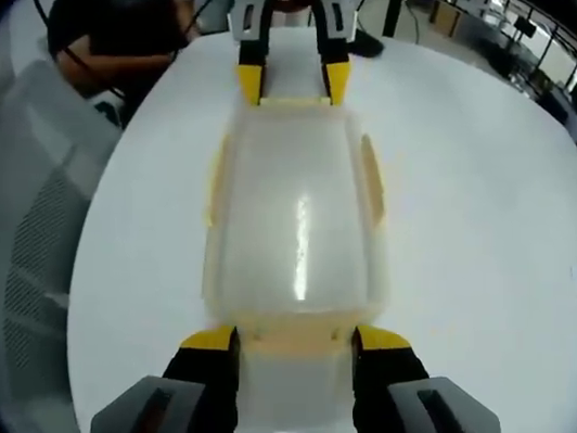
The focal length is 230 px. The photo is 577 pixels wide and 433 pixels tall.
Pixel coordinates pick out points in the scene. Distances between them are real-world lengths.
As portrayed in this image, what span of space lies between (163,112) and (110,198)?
0.365 feet

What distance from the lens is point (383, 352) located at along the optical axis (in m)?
0.08

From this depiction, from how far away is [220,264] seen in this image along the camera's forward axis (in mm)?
139

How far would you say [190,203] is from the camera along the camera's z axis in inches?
6.24

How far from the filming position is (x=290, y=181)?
16.3 centimetres

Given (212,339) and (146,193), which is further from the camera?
(146,193)

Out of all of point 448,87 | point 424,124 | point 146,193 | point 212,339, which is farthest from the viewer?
point 448,87

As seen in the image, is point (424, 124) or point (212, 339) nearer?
point (212, 339)

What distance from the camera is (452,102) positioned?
220mm

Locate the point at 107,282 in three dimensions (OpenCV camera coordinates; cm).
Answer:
(-14.0, 5.1, 13.2)

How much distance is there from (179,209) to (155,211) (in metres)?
0.02

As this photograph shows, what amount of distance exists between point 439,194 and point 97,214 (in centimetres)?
30.1

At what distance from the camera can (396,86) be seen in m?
0.22

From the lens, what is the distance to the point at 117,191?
0.546 ft

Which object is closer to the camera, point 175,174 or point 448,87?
point 175,174

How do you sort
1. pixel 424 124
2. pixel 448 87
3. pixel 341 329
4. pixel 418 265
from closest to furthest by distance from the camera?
pixel 341 329
pixel 418 265
pixel 424 124
pixel 448 87

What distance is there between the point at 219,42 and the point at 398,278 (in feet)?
1.35

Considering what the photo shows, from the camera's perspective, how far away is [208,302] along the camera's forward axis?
129 mm

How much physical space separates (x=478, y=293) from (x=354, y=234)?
0.373ft

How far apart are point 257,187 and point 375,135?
0.11 meters

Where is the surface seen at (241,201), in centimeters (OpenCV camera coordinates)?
(-3.3, -1.1, 15.8)

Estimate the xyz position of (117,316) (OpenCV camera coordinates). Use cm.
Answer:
(-12.5, 7.2, 12.2)

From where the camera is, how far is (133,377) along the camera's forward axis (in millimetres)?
103
